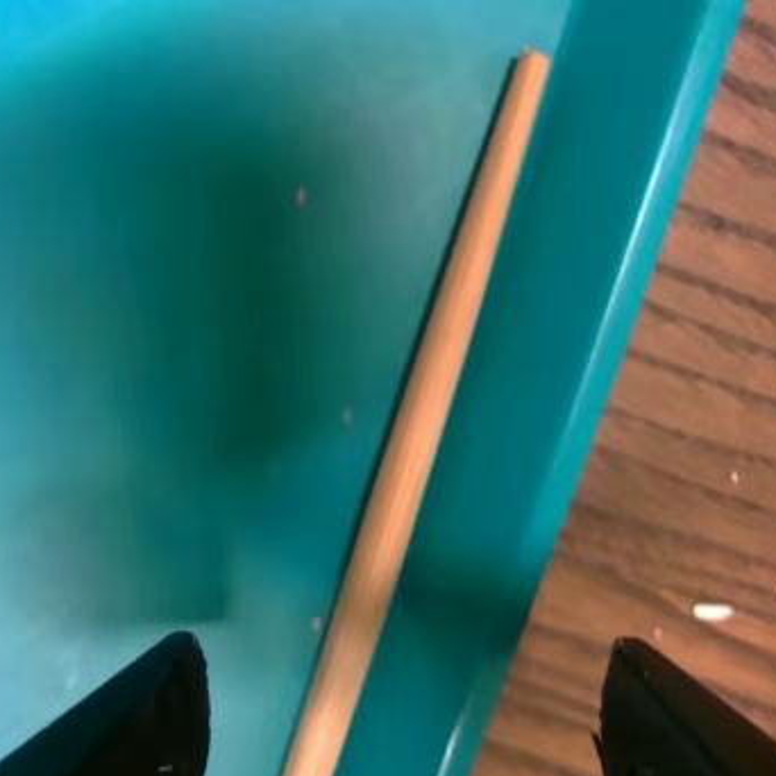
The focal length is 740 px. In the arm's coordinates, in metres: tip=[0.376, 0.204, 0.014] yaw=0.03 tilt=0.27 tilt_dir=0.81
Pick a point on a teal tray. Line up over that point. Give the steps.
Teal tray: at (69, 216)
Where the gripper would land: (383, 624)
Error right in the picture ≈ -0.039 m
Error up in the picture ≈ 0.057 m
Picture right, in the arm's axes = (cos(yaw), sin(yaw)) = (cos(0.03), sin(0.03)) = (1.000, 0.030)
Picture up, in the arm's axes = (-sin(yaw), cos(yaw)) = (-0.030, 1.000)
Move = error right · picture right + error up · picture up = -0.039 · (1.000, 0.030) + 0.057 · (-0.030, 1.000) = (-0.041, 0.056) m
Goal = tip + move = (0.376, 0.204) + (-0.041, 0.056) = (0.335, 0.260) m
Distance to move = √((-0.041)² + 0.056²) = 0.069 m
Lined up already (within 0.02 m)? 0.069 ≥ 0.02, so no
